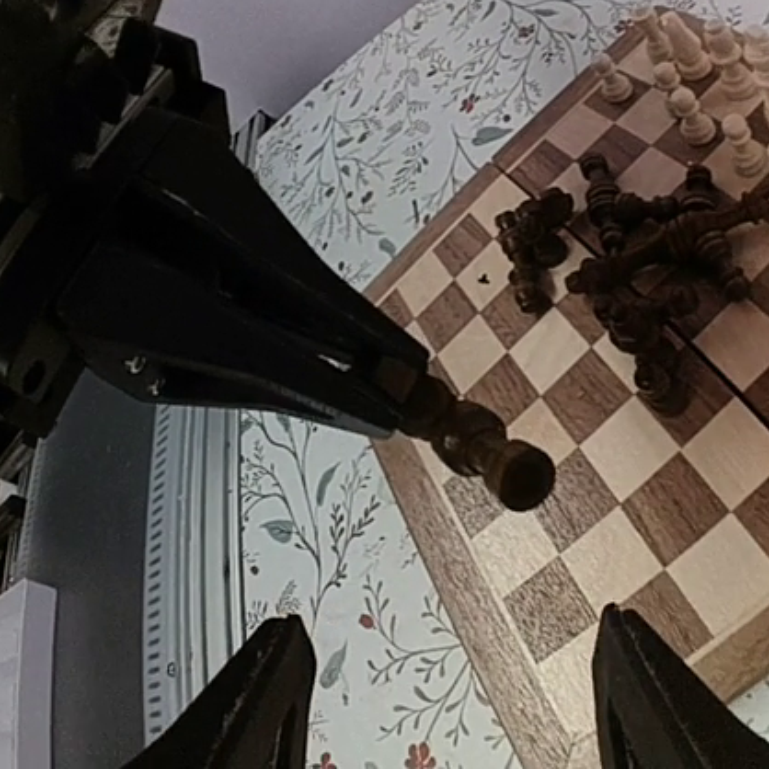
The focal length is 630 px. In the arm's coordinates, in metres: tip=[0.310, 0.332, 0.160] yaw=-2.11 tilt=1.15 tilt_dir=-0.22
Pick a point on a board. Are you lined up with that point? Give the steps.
Board: at (701, 519)
Where the gripper would land if it went straight down: (687, 655)
Gap right in the image ≈ 0.018 m
Gap up in the image ≈ 0.044 m
Image right, in the arm's axes = (cos(yaw), sin(yaw)) = (cos(-2.11), sin(-2.11)) = (-0.513, -0.858)
Image up, in the arm's axes = (-sin(yaw), cos(yaw)) = (0.858, -0.513)
Move = gap right * image right + gap up * image up = 0.018 * (-0.513, -0.858) + 0.044 * (0.858, -0.513) = (0.029, -0.038) m
Goal = tip + move = (0.310, 0.332) + (0.029, -0.038) = (0.339, 0.294) m
Length of the move = sqrt(0.029^2 + (-0.038)^2) = 0.048 m
Lined up (within 0.02 m)? 0.048 >= 0.02, so no
